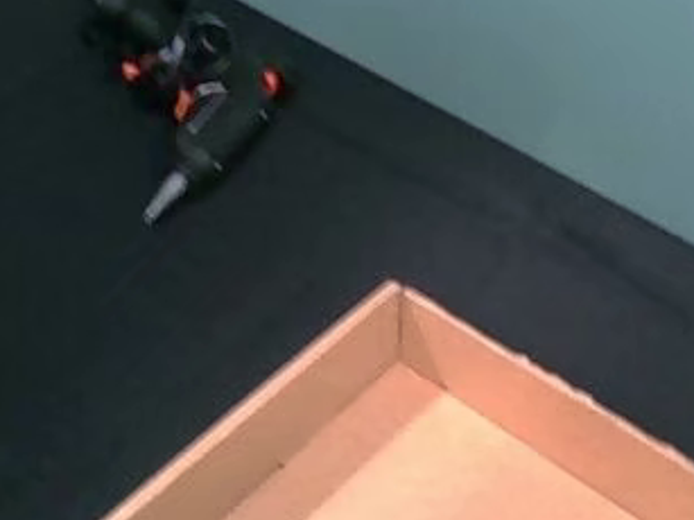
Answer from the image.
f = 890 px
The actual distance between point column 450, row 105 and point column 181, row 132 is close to 500 mm.
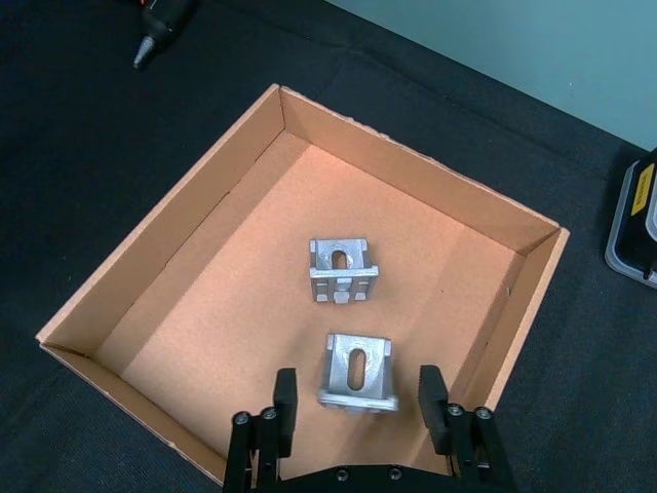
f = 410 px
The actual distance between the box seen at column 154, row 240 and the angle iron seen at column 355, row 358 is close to 132 mm.
